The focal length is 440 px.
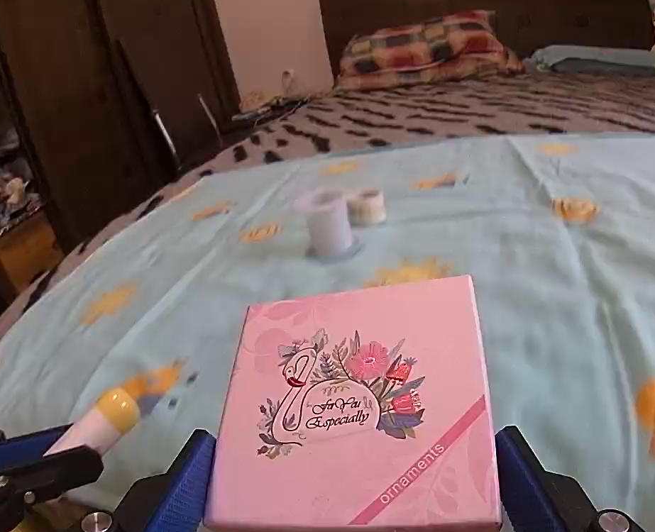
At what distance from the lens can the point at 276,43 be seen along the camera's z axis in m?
1.951

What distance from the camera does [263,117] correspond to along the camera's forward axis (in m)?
1.814

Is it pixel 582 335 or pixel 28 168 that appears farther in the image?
pixel 28 168

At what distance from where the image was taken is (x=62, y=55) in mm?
1179

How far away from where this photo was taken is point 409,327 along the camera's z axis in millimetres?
118

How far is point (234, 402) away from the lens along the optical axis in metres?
0.116

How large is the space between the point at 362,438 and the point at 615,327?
15.7 cm

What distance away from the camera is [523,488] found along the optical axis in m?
0.081

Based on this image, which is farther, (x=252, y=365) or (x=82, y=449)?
(x=82, y=449)

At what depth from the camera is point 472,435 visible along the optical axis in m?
0.092

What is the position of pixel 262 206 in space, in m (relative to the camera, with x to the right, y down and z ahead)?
(-0.079, -0.072, 0.522)

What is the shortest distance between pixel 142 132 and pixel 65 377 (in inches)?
58.57

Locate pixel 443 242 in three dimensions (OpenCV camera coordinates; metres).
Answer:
(0.086, -0.018, 0.321)

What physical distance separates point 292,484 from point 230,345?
0.179m

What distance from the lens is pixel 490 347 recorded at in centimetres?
20.0

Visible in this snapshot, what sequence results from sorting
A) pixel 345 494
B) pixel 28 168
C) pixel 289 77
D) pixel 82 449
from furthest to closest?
pixel 289 77 > pixel 28 168 > pixel 82 449 > pixel 345 494

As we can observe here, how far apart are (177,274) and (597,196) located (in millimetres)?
391

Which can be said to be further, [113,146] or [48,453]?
[113,146]

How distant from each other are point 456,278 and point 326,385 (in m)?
0.050

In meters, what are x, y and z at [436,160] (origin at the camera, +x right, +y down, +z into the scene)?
(0.135, -0.135, 0.529)

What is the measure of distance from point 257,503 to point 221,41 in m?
2.333

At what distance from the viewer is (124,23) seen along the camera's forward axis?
1.403 meters

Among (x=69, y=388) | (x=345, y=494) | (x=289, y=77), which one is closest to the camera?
(x=345, y=494)
